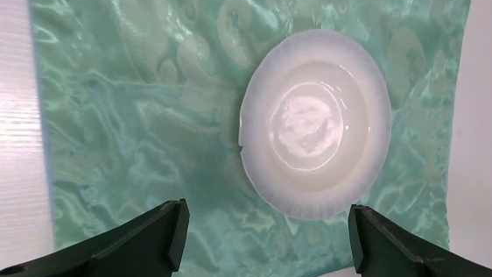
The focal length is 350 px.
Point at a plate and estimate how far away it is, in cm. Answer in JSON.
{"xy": [316, 114], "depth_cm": 40.1}
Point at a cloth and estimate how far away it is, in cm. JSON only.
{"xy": [152, 46], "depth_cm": 31.1}
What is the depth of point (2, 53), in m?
0.263
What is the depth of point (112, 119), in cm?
30.5
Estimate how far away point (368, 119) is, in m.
0.428
